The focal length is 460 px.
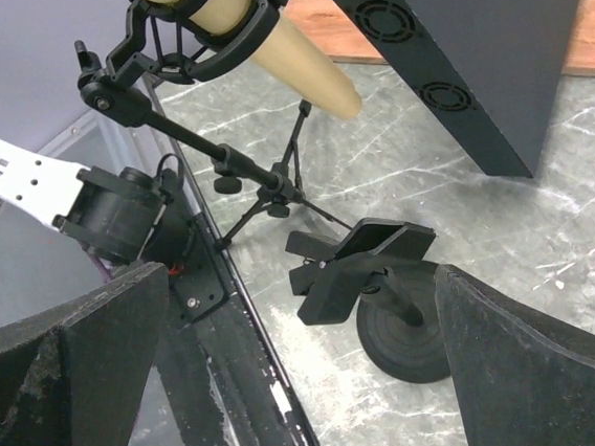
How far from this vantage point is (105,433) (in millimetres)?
111

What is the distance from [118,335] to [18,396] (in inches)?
1.47

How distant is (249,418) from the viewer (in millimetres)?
446

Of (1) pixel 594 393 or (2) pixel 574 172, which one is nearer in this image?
(1) pixel 594 393

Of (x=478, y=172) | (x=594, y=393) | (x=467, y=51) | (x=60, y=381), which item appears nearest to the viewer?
(x=594, y=393)

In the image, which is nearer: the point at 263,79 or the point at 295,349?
the point at 295,349

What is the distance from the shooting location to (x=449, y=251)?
42.4 centimetres

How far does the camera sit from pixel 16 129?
2.254ft

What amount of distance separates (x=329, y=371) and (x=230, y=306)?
0.130 metres

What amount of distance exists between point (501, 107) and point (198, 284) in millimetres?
352

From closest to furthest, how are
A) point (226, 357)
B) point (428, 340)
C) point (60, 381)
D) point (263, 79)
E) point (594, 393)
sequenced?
1. point (594, 393)
2. point (60, 381)
3. point (428, 340)
4. point (226, 357)
5. point (263, 79)

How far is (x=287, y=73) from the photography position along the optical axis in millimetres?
278

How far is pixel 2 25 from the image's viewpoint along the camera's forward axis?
1.844 feet

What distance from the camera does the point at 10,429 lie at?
0.079m

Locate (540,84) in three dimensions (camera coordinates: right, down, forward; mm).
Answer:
(209, -119, 379)

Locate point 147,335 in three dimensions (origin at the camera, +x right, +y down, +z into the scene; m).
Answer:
(-0.044, 0.033, 0.136)

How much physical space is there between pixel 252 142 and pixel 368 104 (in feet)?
0.483

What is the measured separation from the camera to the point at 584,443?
0.063m

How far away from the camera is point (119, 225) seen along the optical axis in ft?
1.378

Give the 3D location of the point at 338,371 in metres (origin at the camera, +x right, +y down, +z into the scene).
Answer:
(0.039, 0.140, 0.429)

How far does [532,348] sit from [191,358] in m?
0.455

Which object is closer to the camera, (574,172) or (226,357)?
(574,172)

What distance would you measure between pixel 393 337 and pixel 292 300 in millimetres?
113
